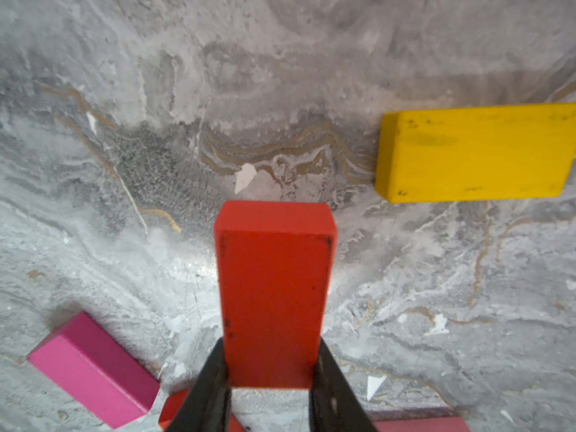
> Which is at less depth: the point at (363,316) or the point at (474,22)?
the point at (474,22)
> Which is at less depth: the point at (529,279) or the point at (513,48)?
the point at (513,48)
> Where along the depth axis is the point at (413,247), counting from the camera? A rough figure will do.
~112 millimetres
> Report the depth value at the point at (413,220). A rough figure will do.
~107 millimetres
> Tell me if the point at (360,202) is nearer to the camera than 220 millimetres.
yes
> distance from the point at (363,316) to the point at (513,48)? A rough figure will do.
~113 millimetres
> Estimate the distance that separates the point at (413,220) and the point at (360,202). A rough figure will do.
~25 millimetres
